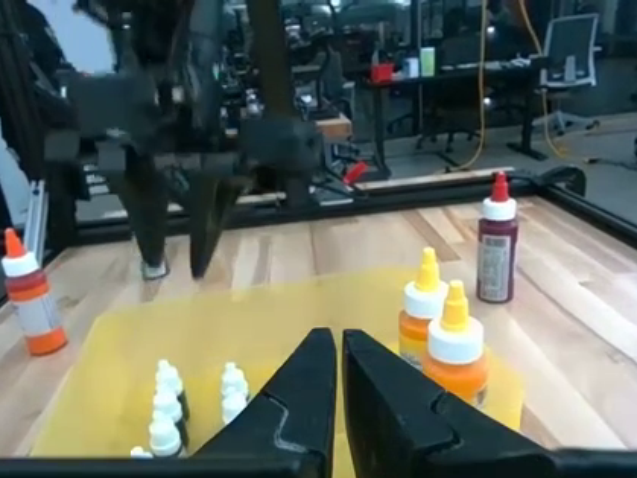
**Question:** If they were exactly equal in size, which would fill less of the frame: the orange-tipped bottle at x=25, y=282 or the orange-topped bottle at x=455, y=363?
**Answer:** The orange-tipped bottle.

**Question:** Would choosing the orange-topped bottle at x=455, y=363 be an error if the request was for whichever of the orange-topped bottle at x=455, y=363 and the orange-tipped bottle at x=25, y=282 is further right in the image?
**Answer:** No.

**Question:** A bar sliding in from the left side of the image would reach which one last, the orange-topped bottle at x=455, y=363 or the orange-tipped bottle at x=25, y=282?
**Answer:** The orange-topped bottle.

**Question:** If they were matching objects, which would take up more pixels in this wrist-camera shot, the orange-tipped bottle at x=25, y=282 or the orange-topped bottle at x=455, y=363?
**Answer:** The orange-topped bottle.

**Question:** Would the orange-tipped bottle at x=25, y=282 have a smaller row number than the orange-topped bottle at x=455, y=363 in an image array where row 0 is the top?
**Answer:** Yes.

